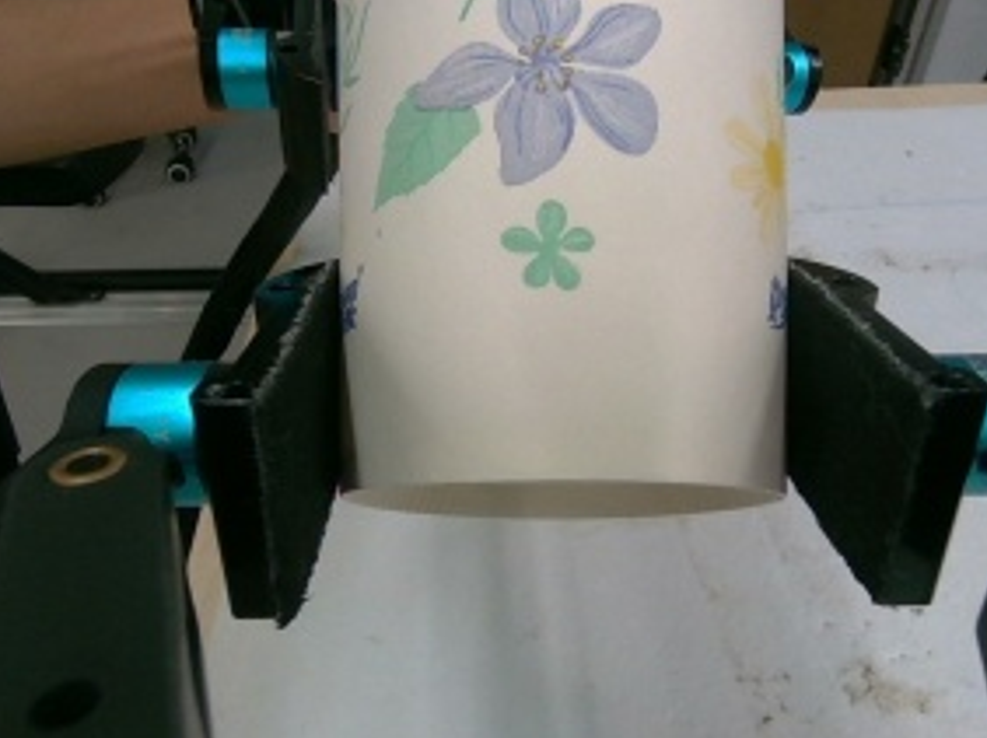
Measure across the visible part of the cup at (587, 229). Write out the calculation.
Actual size ~ 4.9 cm
Endpoints: (341, 229), (782, 229)
Size in the image = 782 - 341 = 441 px
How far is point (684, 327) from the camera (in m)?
0.075
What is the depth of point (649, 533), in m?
0.234
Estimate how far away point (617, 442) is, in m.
0.072
